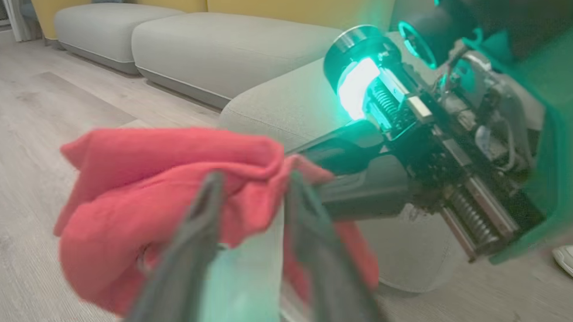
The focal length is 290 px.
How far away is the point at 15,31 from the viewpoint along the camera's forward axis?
103.89 inches

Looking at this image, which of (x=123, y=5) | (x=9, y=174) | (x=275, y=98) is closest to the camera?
(x=275, y=98)

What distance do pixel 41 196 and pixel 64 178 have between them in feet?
0.325

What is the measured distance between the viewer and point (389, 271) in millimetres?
572

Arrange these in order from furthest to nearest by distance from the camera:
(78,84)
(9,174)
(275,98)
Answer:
(78,84)
(9,174)
(275,98)

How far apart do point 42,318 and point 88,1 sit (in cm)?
281.1

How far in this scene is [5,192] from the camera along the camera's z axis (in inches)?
34.30

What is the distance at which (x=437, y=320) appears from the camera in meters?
0.634

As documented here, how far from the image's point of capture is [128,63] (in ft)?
5.584

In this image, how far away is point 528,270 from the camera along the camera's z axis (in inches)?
29.10

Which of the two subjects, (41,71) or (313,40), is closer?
(313,40)

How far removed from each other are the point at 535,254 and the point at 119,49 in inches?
83.96

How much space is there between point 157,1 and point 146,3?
0.577 feet

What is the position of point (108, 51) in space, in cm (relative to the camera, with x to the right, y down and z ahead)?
(-118.3, -72.8, 173.8)

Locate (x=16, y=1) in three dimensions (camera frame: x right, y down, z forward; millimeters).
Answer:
(-2843, -1678, 2564)

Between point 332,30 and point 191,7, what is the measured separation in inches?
48.20

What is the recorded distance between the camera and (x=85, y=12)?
1.856 metres

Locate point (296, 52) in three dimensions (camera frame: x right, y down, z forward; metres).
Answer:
(0.036, -0.413, 1.060)

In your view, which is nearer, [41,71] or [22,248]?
[22,248]

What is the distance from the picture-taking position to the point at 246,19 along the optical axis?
1.503 metres

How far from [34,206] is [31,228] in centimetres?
10.1

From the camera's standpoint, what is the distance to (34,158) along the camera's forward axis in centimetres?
103.1

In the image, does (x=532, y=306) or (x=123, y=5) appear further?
(x=123, y=5)
